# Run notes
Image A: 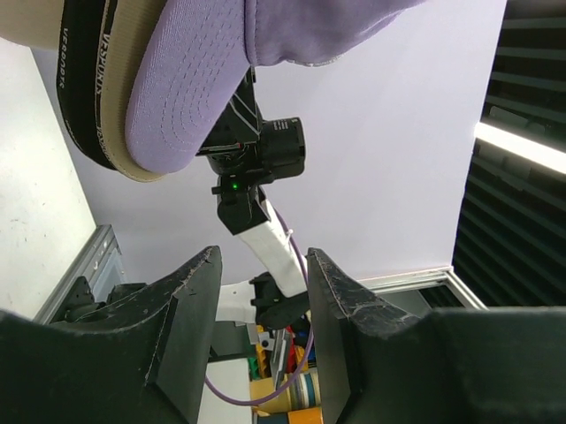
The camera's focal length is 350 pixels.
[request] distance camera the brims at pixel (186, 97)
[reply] 14.3 centimetres
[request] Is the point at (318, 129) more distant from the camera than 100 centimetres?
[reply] No
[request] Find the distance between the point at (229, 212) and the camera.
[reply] 45.3 centimetres
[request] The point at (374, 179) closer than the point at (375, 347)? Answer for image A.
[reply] No
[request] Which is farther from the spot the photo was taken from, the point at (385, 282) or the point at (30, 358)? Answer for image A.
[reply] The point at (385, 282)
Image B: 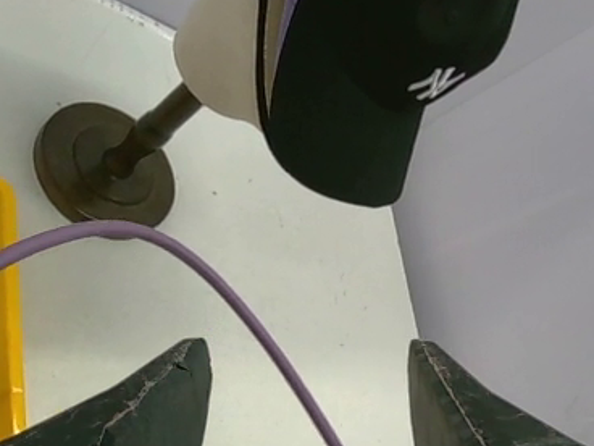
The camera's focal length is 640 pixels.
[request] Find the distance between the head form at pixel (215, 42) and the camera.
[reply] 50.1 centimetres
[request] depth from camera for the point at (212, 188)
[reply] 82.1 centimetres
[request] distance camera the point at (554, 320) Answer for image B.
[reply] 90.8 centimetres
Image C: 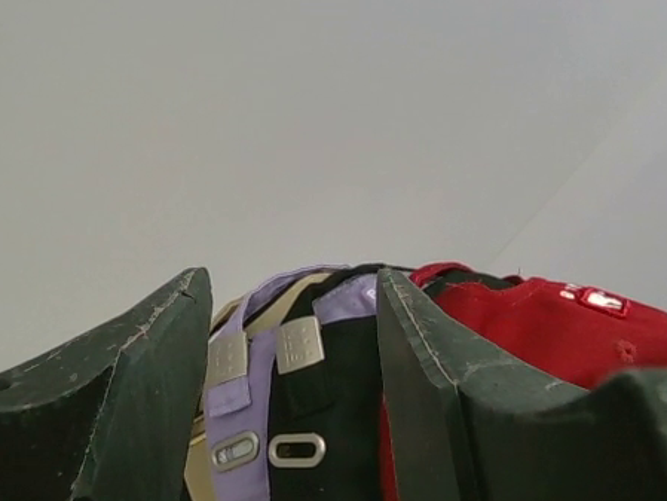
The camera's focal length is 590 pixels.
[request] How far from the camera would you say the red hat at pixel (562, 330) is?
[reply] 21.0 centimetres
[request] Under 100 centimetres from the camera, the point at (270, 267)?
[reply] Yes
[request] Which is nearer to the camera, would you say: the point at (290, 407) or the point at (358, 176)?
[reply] The point at (290, 407)
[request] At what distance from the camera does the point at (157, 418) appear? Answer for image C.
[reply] 10.2 centimetres
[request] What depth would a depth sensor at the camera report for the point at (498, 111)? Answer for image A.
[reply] 233.9 centimetres
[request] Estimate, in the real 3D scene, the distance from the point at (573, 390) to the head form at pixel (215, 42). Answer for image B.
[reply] 68.9 centimetres
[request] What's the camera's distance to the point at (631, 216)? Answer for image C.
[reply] 77.9 centimetres
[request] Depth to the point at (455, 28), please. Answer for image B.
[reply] 39.4 centimetres
